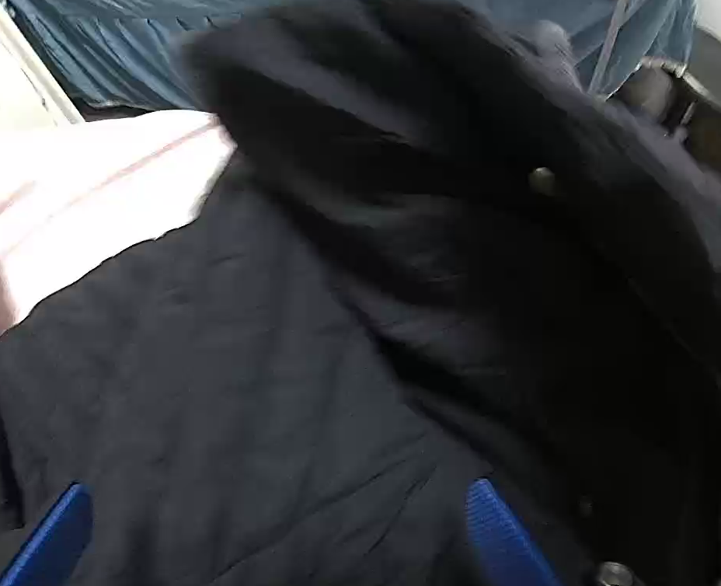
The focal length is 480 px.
**Which has the lower depth value, the spot at pixel 554,565 or the spot @ 64,207?**
The spot at pixel 554,565

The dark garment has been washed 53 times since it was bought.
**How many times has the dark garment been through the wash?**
It has been washed 53 times.

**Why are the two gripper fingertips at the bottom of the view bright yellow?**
The gripper fingertips aren't yellow; they are blue.

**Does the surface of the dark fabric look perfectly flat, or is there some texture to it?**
The dark fabric has creases and folds running across it.

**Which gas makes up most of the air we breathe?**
Nitrogen

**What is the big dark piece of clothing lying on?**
The dark clothing is lying on top of a pale pink cloth.

